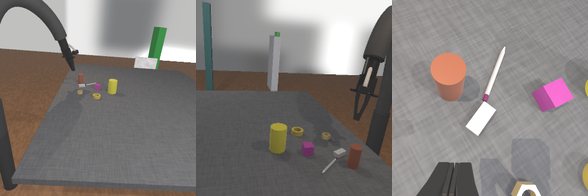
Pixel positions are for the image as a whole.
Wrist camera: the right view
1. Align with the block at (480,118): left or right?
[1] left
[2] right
2
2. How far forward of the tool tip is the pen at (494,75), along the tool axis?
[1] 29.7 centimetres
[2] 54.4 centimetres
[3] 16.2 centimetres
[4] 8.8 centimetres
3
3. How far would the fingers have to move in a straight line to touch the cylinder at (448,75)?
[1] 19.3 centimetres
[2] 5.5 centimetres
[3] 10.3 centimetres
3
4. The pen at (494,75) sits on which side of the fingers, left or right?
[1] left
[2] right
2
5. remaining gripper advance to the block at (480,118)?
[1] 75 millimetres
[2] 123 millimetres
2
